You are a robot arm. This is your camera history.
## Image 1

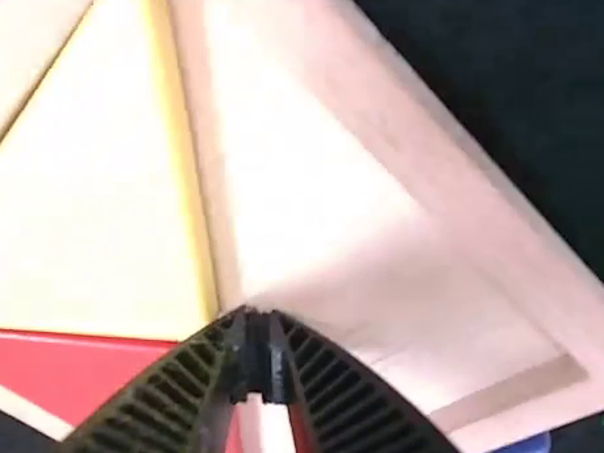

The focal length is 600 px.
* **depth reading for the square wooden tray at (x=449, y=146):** 0.090 meters
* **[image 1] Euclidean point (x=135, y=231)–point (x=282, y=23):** 0.049 meters
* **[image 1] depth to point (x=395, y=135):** 0.091 meters
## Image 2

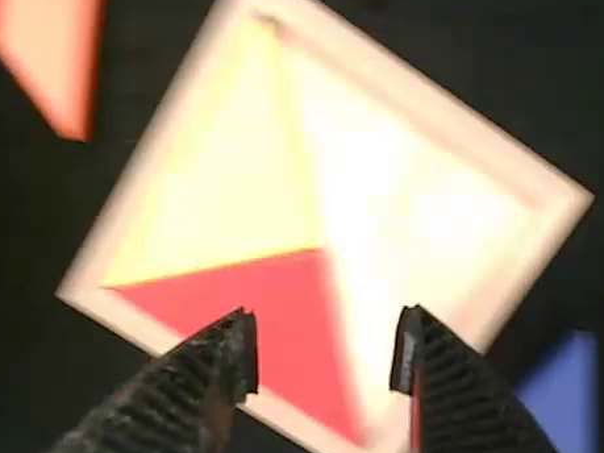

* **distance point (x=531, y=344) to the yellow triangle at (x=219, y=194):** 0.119 meters
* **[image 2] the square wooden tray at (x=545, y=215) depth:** 0.200 meters
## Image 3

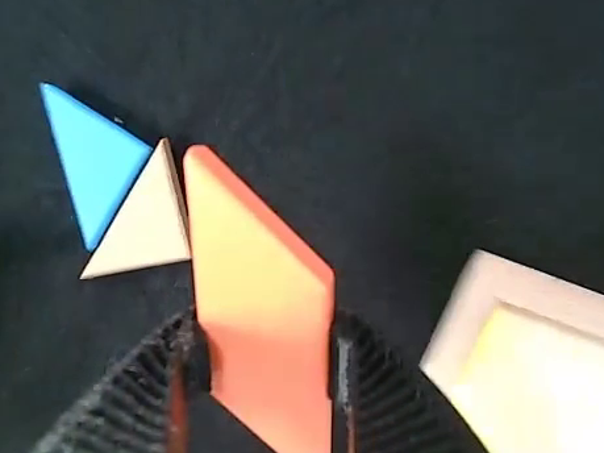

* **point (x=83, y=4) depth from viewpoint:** 0.182 meters
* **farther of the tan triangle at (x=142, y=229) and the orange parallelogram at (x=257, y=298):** the tan triangle
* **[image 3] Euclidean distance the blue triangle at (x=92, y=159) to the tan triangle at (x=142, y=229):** 0.026 meters
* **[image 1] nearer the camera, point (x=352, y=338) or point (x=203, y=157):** point (x=203, y=157)
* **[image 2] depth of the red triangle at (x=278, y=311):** 0.201 meters
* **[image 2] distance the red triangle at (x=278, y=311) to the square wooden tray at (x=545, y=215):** 0.094 meters
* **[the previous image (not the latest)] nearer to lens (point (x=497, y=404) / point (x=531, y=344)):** point (x=497, y=404)
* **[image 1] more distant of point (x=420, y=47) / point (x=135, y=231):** point (x=135, y=231)
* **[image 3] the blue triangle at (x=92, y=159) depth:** 0.182 meters
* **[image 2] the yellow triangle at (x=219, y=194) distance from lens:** 0.195 meters
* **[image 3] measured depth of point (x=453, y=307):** 0.185 meters
